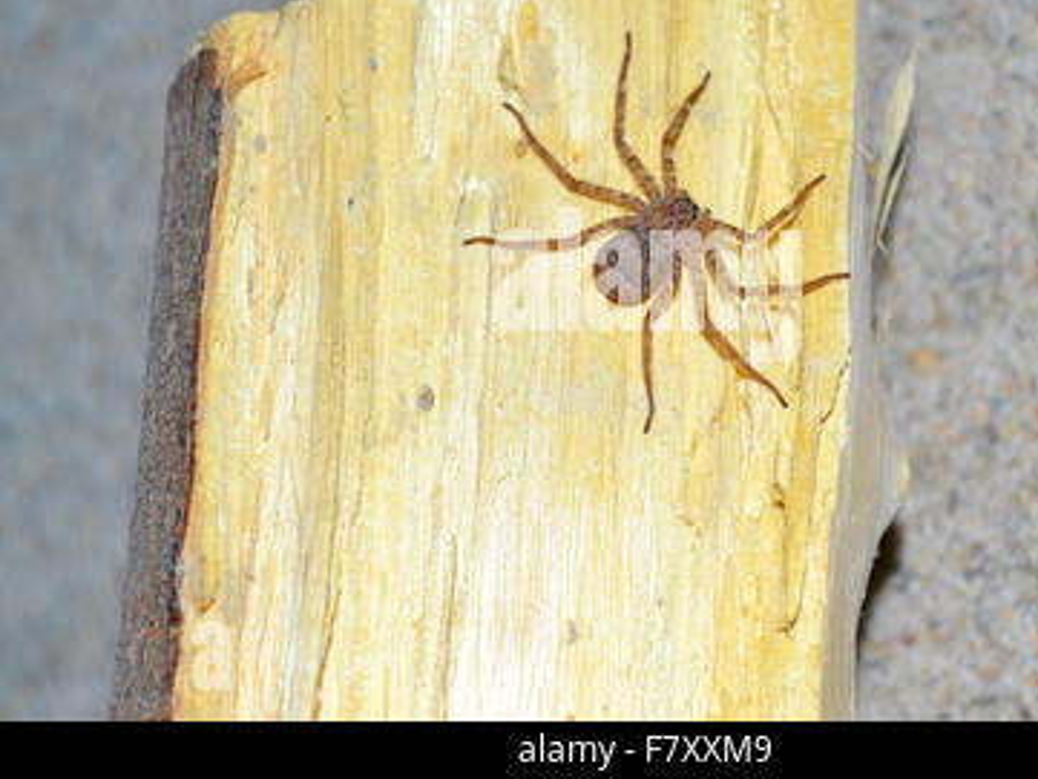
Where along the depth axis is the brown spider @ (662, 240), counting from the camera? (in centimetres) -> Around 35.4 cm.
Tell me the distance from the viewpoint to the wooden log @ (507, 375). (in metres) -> Around 0.345 m.
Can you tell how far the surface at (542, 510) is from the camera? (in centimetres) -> Around 34.0 cm.
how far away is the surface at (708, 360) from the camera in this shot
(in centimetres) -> Around 34.7 cm.
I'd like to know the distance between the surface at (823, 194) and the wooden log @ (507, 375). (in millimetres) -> Around 59 mm.
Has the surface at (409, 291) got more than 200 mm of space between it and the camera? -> Yep.
